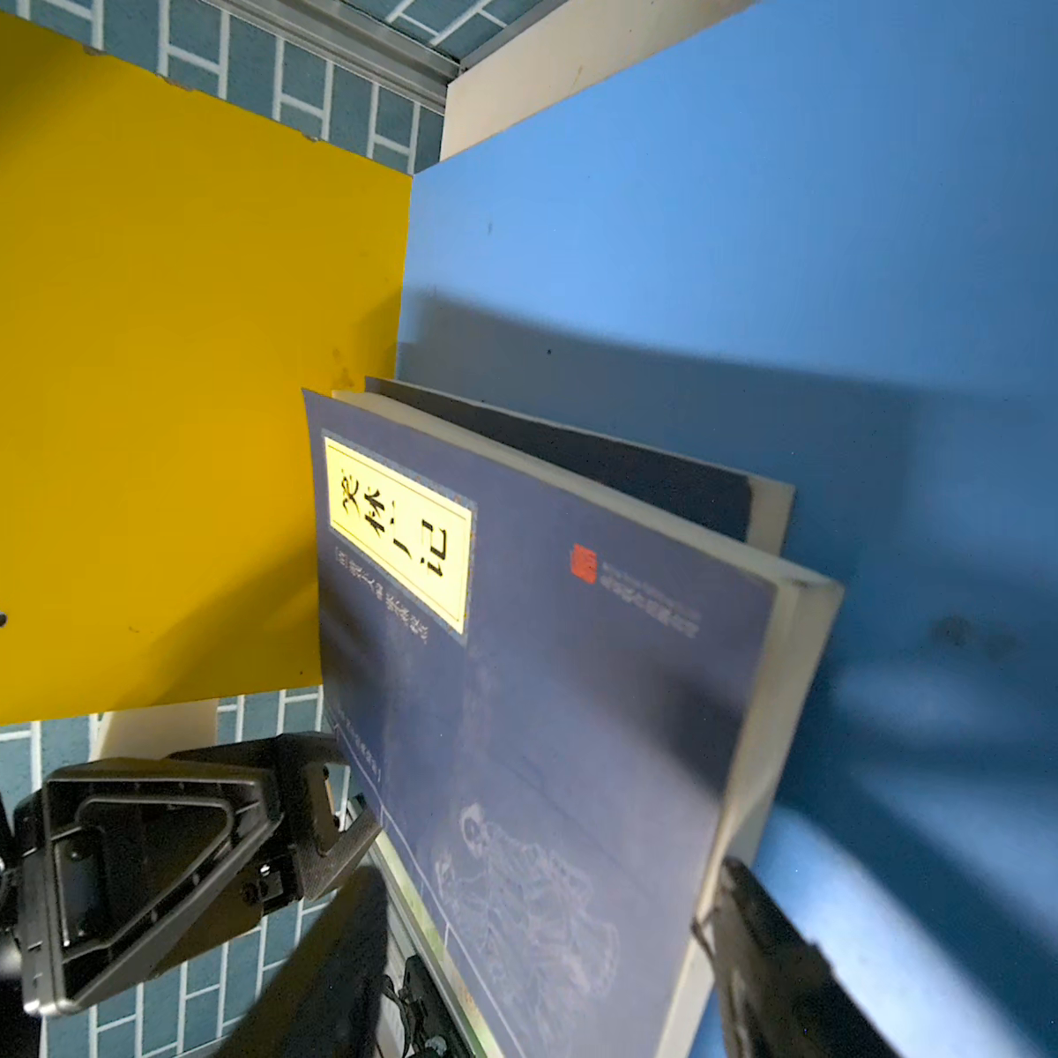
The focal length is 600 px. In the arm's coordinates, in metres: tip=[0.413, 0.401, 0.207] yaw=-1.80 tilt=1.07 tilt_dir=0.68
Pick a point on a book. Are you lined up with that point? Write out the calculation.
Book: at (572, 651)
Going straight down, the gripper lands at: (620, 865)
Error right in the image ≈ -0.005 m
Error up in the image ≈ 0.035 m
Image right, in the arm's axes = (cos(yaw), sin(yaw)) = (cos(-1.80), sin(-1.80)) = (-0.227, -0.974)
Image up, in the arm's axes = (-sin(yaw), cos(yaw)) = (0.974, -0.227)
Move = error right × image right + error up × image up = -0.005 × (-0.227, -0.974) + 0.035 × (0.974, -0.227) = (0.035, -0.003) m
Goal = tip + move = (0.413, 0.401) + (0.035, -0.003) = (0.448, 0.398) m
Length of the move = √(0.035² + (-0.003)²) = 0.035 m
Lined up (within 0.02 m)? 0.035 ≥ 0.02, so no
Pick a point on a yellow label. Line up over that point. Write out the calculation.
Yellow label: at (402, 523)
Going straight down, the gripper lands at: (620, 865)
Error right in the image ≈ -0.072 m
Error up in the image ≈ 0.064 m
Image right, in the arm's axes = (cos(yaw), sin(yaw)) = (cos(-1.80), sin(-1.80)) = (-0.227, -0.974)
Image up, in the arm's axes = (-sin(yaw), cos(yaw)) = (0.974, -0.227)
Move = error right × image right + error up × image up = -0.072 × (-0.227, -0.974) + 0.064 × (0.974, -0.227) = (0.079, 0.056) m
Goal = tip + move = (0.413, 0.401) + (0.079, 0.056) = (0.492, 0.457) m
Length of the move = √(0.079² + 0.056²) = 0.097 m
Lined up already (within 0.02 m)? 0.097 ≥ 0.02, so no
